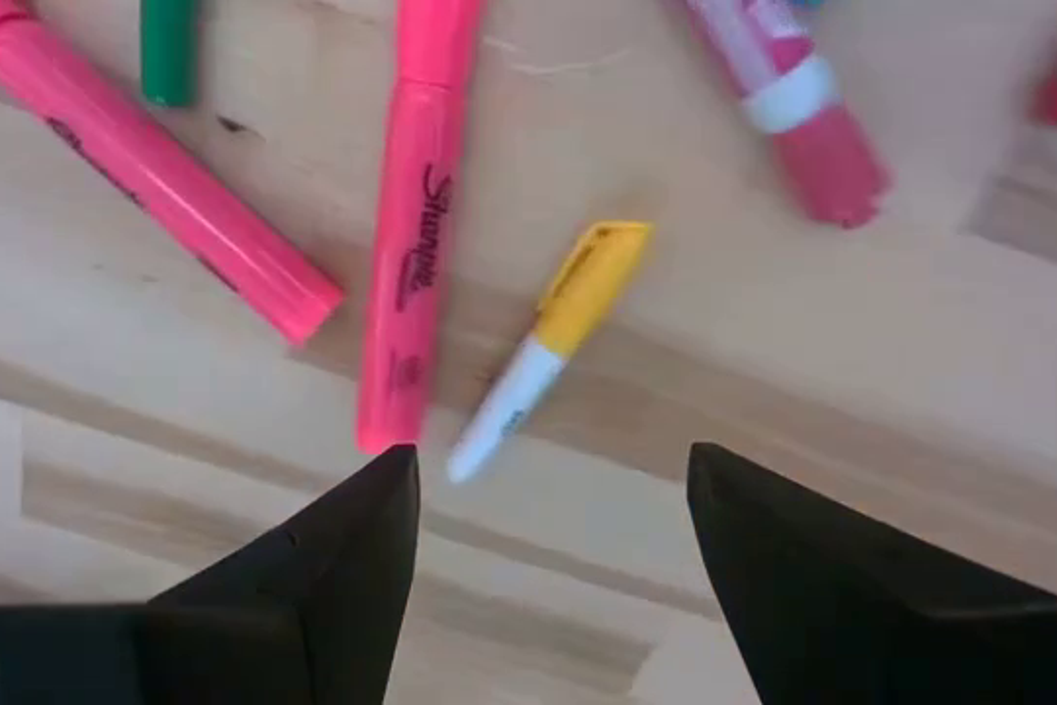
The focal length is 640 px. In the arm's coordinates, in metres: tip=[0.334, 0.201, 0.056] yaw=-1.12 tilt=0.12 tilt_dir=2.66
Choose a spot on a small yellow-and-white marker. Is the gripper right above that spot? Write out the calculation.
Small yellow-and-white marker: pixel (551, 349)
Spot straight below the gripper: (557, 340)
Gap right in the picture ≈ -0.001 m
Gap up in the picture ≈ -0.003 m
Picture right, in the arm's axes = (cos(yaw), sin(yaw)) = (cos(-1.12), sin(-1.12)) = (0.436, -0.900)
Picture up, in the arm's axes = (-sin(yaw), cos(yaw)) = (0.900, 0.436)
Move = gap right · picture right + gap up · picture up = -0.001 · (0.436, -0.900) + (-0.003) · (0.900, 0.436) = (-0.003, 0.000) m
New position = tip + move = (0.334, 0.201) + (-0.003, 0.000) = (0.331, 0.201) m
Distance to move = √((-0.003)² + 0.000²) = 0.003 m
Lined up (within 0.02 m)? 0.003 < 0.02, so yes
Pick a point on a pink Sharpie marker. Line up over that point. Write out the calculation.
Pink Sharpie marker: pixel (410, 235)
Spot straight below the gripper: (557, 340)
Gap right in the picture ≈ -0.034 m
Gap up in the picture ≈ 0.026 m
Picture right, in the arm's axes = (cos(yaw), sin(yaw)) = (cos(-1.12), sin(-1.12)) = (0.436, -0.900)
Picture up, in the arm's axes = (-sin(yaw), cos(yaw)) = (0.900, 0.436)
Move = gap right · picture right + gap up · picture up = -0.034 · (0.436, -0.900) + 0.026 · (0.900, 0.436) = (0.009, 0.042) m
New position = tip + move = (0.334, 0.201) + (0.009, 0.042) = (0.343, 0.243) m
Distance to move = √(0.009² + 0.042²) = 0.043 m
Lined up before moving (within 0.02 m)? 0.043 ≥ 0.02, so no
